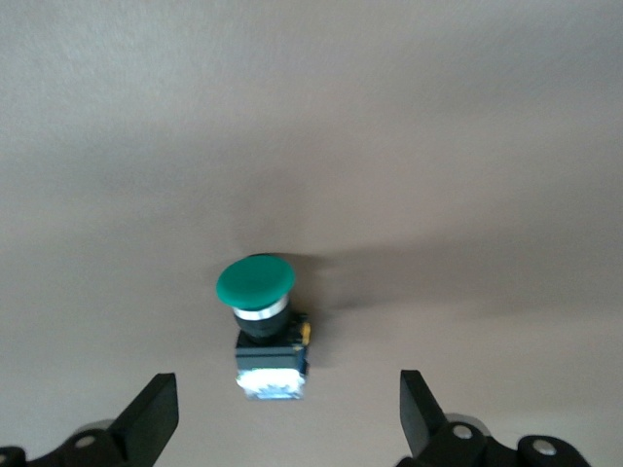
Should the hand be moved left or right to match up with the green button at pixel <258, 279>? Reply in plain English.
The side of the gripper that the green button at pixel <258, 279> is on is the left.
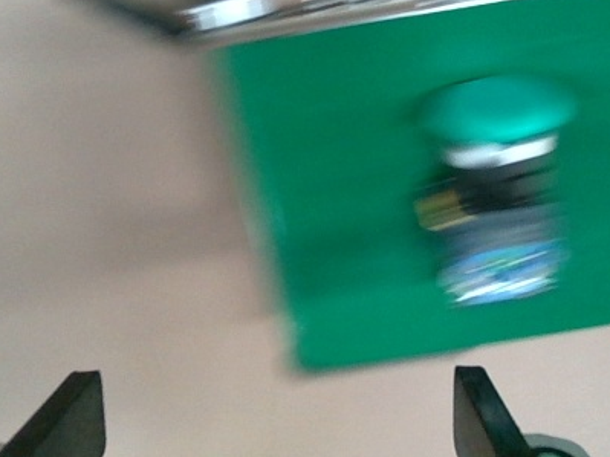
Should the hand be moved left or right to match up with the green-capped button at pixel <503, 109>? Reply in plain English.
The side of the gripper that the green-capped button at pixel <503, 109> is on is the right.
